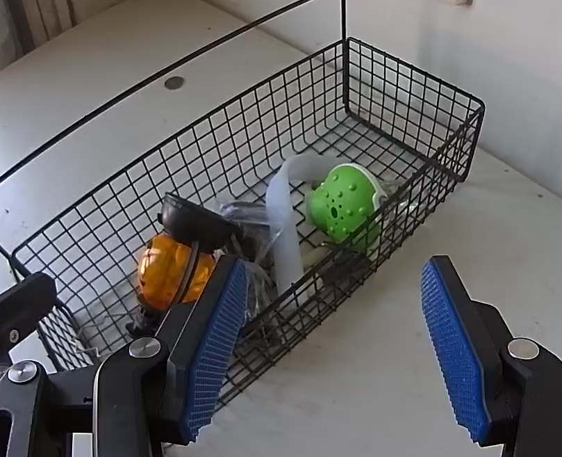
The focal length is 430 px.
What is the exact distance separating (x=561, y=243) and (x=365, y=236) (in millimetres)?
183

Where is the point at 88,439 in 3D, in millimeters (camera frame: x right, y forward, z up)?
(-148, 275, -163)

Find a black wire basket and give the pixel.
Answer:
[406, 99]

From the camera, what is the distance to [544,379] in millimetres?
65

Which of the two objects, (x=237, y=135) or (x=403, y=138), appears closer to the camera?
(x=403, y=138)

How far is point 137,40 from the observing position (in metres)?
0.553

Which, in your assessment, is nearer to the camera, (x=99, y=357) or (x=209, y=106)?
(x=99, y=357)

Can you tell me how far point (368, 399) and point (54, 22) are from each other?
70.4 cm

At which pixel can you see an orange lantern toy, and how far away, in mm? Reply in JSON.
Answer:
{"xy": [170, 276], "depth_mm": 285}

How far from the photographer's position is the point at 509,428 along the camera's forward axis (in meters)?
0.063

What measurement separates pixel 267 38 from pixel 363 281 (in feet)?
1.186

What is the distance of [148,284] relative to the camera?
0.288 m

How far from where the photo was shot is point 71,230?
1.247ft

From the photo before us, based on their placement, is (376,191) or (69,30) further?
(69,30)

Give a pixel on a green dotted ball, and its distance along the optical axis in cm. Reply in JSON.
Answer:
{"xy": [344, 206], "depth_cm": 30.0}

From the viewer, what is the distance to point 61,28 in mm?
600

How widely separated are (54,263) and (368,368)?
0.940ft

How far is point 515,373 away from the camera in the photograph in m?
0.069

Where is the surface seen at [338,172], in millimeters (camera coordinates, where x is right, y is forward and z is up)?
(42, 307, 41)

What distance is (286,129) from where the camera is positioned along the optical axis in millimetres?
394
